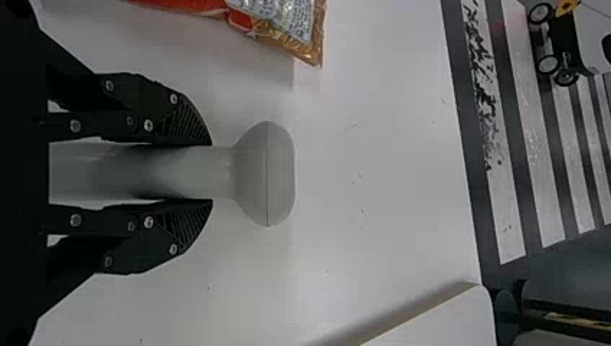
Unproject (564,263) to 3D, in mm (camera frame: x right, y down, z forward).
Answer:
(2176, 785, 2659)

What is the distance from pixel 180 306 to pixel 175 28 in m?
0.199

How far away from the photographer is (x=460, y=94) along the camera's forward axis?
201.9 cm

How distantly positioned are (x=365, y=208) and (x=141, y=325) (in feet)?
0.700

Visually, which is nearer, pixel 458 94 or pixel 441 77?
pixel 441 77

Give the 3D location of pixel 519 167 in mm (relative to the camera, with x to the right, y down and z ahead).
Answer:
(1615, -28, 2399)

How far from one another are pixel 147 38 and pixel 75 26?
0.041m

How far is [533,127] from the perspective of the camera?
2698 mm

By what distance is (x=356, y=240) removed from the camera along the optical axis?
0.307 meters

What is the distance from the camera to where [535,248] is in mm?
2349

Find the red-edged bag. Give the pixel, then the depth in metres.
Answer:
[284, 22], 0.238 metres

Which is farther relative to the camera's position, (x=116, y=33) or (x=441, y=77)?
(x=441, y=77)

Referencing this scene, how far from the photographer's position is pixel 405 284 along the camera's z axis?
33.8cm

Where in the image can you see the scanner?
(262,173)

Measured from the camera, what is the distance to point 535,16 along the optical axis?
9.772 feet

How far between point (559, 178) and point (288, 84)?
11.567ft

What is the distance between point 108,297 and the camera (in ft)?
0.606

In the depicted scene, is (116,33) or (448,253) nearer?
(116,33)

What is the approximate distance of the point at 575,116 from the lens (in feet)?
11.468
